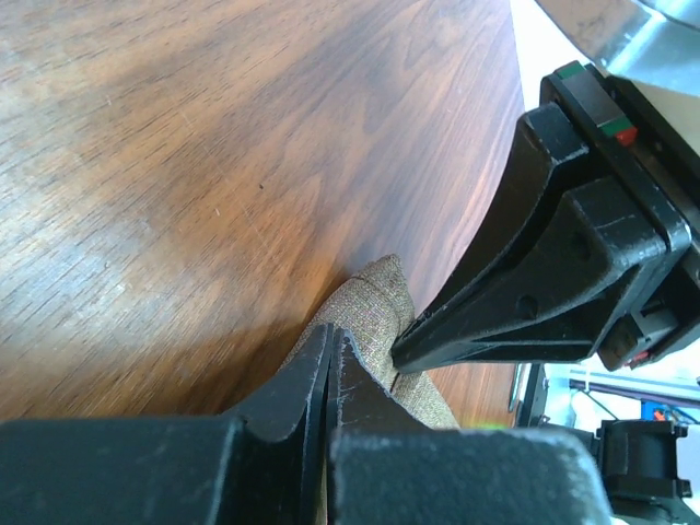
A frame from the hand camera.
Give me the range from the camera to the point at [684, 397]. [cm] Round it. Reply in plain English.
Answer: Estimated at 66 cm.
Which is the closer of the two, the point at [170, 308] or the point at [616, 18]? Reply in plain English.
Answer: The point at [616, 18] is closer.
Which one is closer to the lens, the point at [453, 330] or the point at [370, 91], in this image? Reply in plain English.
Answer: The point at [453, 330], I think.
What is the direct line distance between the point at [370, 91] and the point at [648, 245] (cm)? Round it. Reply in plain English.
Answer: Around 13 cm.
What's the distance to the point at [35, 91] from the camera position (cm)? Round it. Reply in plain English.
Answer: It's 8 cm away.
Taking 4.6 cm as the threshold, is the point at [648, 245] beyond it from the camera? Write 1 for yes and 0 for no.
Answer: 1
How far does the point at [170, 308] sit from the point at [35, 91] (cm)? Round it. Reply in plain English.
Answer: Looks like 5 cm.
